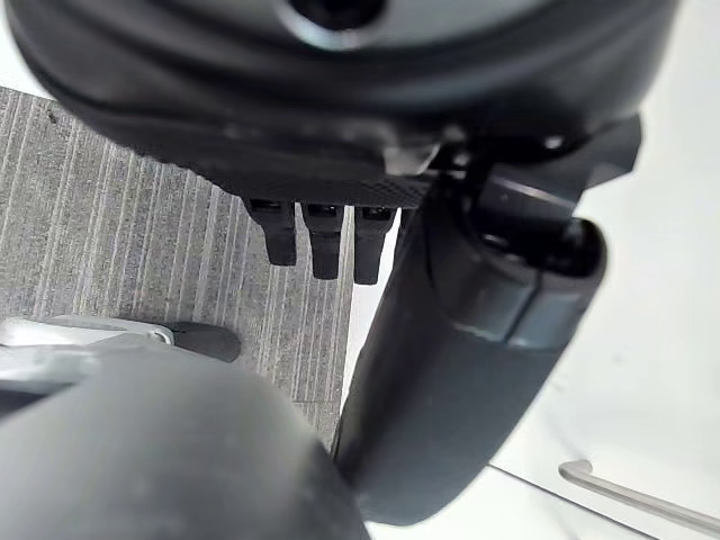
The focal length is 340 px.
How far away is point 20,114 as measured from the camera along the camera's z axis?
459 mm

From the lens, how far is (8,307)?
448mm

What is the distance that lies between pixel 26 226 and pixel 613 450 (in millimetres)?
705

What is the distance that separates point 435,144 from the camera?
5.5cm

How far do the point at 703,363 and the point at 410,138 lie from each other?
0.243 m

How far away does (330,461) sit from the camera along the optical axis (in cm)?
8.6

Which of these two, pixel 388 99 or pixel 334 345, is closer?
pixel 388 99

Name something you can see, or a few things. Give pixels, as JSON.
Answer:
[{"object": "grey floor mat", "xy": [135, 225]}]

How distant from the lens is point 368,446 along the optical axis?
7.1 centimetres

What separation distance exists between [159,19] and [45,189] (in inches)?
24.31

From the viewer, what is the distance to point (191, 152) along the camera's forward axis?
6.1 centimetres

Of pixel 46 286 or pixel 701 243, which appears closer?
pixel 701 243

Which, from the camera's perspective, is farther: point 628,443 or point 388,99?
point 628,443

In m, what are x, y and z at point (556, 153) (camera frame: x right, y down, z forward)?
(0.028, -0.020, 0.054)

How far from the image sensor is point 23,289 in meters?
0.455

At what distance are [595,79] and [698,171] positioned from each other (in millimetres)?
237

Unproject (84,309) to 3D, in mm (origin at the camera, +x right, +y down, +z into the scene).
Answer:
(-412, 38, 482)

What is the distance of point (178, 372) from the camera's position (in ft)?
0.300
